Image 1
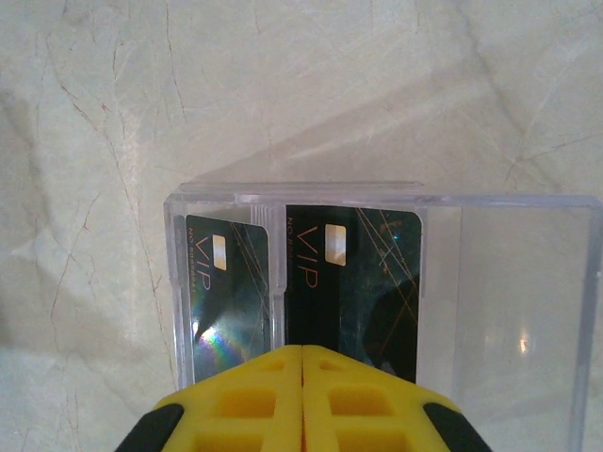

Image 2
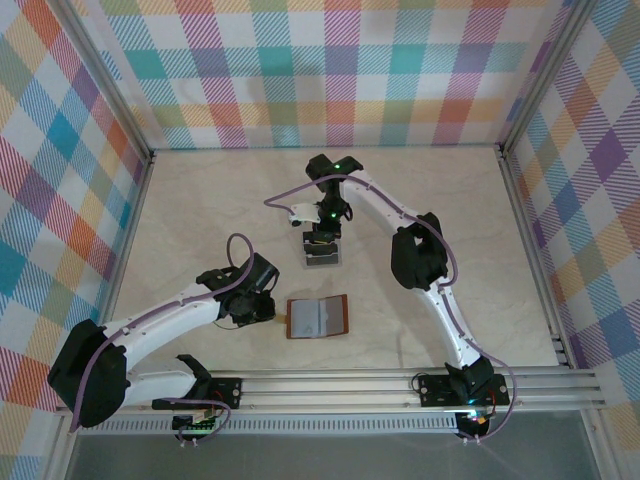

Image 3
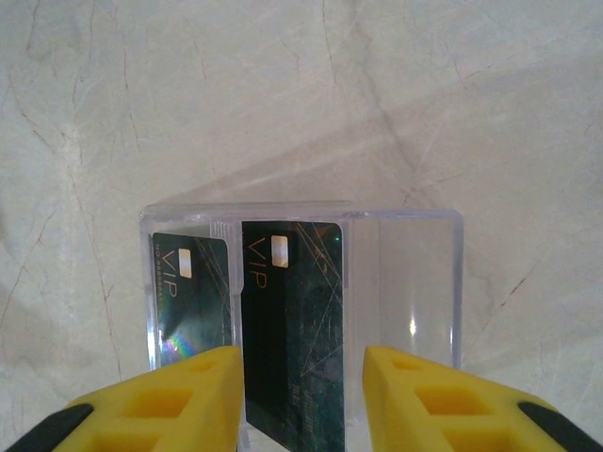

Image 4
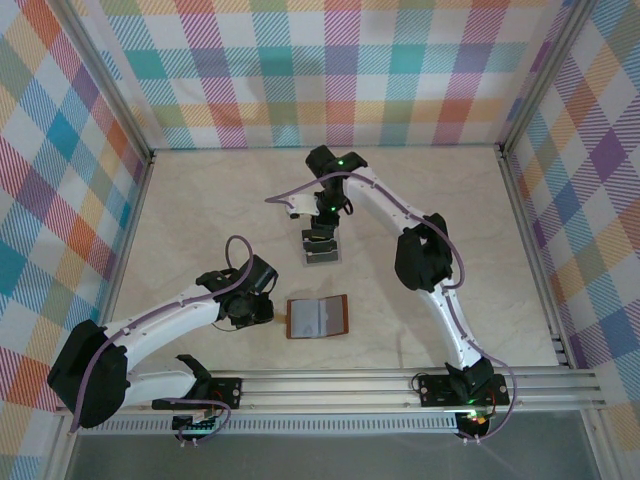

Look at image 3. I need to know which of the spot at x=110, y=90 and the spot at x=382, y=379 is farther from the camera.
The spot at x=110, y=90.
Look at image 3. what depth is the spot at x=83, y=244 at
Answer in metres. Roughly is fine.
About 0.17 m.
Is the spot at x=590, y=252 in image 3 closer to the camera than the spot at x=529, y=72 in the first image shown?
No.
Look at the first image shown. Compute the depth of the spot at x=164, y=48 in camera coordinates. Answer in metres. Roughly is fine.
About 0.14 m.
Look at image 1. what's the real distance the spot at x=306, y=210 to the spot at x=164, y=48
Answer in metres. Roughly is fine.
About 0.10 m.
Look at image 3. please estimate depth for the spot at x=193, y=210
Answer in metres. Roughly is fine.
About 0.17 m.
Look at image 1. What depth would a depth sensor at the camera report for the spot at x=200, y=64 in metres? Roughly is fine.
About 0.14 m.
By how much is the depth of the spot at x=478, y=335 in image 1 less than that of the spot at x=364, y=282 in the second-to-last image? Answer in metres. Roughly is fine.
0.03 m.
